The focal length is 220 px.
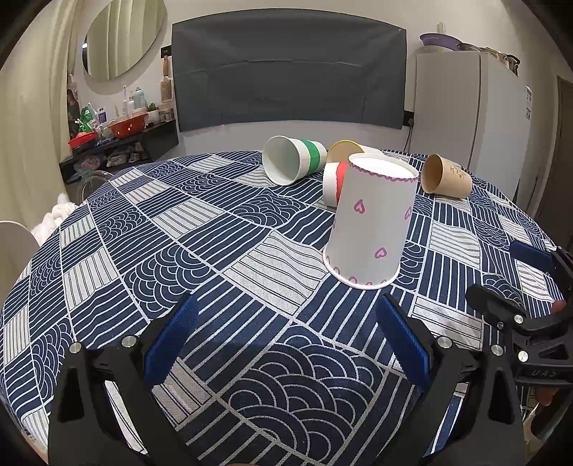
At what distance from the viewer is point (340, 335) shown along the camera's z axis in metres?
0.132

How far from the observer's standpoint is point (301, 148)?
290 mm

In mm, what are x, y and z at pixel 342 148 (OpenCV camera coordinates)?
(81, -121, 291)

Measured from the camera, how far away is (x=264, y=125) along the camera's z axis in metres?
0.956

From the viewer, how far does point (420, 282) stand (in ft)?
0.544

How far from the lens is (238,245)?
0.687 ft

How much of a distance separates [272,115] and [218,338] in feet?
3.318

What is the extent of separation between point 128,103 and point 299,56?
34.33 inches

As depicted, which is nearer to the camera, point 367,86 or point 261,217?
point 261,217

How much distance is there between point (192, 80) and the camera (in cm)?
78.7

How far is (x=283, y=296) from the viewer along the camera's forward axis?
0.523ft

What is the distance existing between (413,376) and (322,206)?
226 millimetres

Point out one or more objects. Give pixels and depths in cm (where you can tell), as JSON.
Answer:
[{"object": "green-banded cup", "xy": [294, 163]}, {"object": "heart-patterned paper cup", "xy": [372, 225], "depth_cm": 14.0}, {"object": "blue patterned tablecloth", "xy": [201, 244], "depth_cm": 21.0}]

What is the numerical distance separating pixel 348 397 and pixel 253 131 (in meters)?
1.067

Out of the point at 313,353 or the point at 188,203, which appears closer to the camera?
the point at 313,353

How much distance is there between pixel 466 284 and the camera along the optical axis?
157 millimetres

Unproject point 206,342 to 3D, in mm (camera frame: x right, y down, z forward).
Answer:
(-52, 72, 126)

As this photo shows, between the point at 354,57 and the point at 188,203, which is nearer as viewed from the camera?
the point at 188,203
